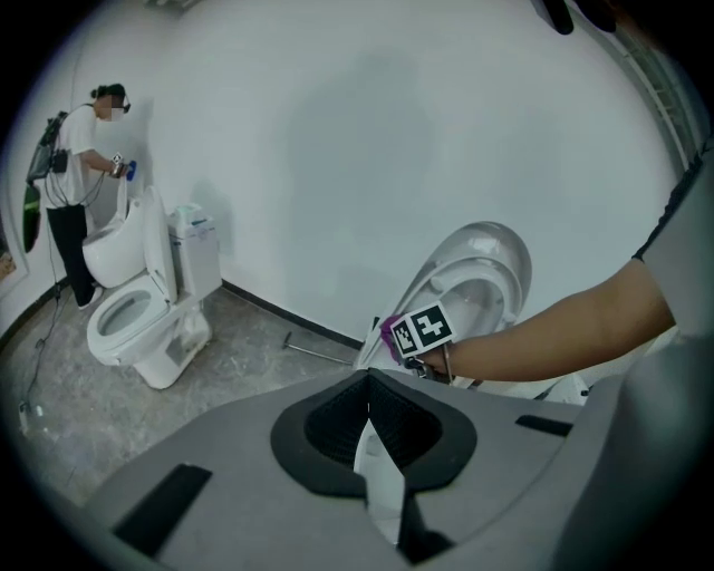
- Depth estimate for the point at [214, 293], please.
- That's 1.089 m.
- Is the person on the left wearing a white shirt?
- Yes, the person on the left has a white shirt on.
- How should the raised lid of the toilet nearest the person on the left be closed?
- Hold the lid by its edge and lower it gently so that it doesn't slam.
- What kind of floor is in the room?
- A grey, mottled hard floor
